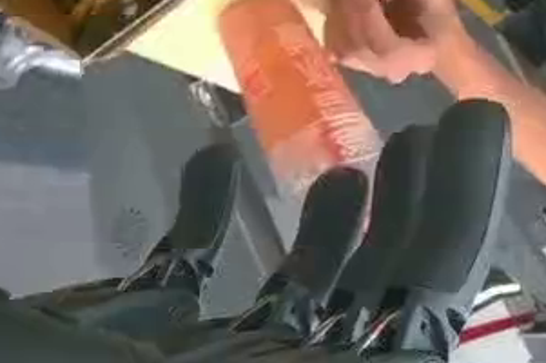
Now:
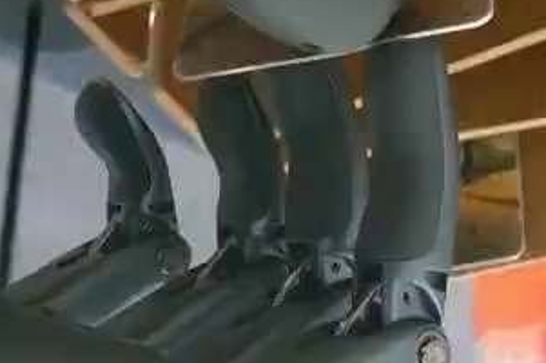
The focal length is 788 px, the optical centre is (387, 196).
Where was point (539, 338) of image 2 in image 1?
[311, 149]
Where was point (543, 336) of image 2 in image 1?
[314, 147]
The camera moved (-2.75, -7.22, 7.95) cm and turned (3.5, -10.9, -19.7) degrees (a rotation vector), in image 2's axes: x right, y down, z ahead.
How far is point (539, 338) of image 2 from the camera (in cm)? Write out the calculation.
In image 1: (311, 149)
Lens distortion: small
With the camera's turn undone = (311, 149) rotated by (-3.5, 10.9, 19.7) degrees = (471, 199)
Disparity in y = 199 − 338 = -139 px
Pixels from centre = 199 − 196 = 3 px
Depth = (focal length × move down − pixels from centre × move ahead) / disparity = (788 × (-7.22) − 3 × 7.95) / (-139) = (-5689.36 − 23.85) / (-139) = -5713.21 / (-139) = 41.1 cm
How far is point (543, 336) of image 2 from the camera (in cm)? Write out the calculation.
In image 1: (314, 147)
Lens distortion: small
With the camera's turn undone = (314, 147) rotated by (-3.5, 10.9, 19.7) degrees = (474, 198)
Disparity in y = 198 − 336 = -138 px
Pixels from centre = 198 − 196 = 2 px
Depth = (focal length × move down − pixels from centre × move ahead) / disparity = (788 × (-7.22) − 2 × 7.95) / (-138) = (-5689.36 − 15.9) / (-138) = -5705.26 / (-138) = 41.3 cm
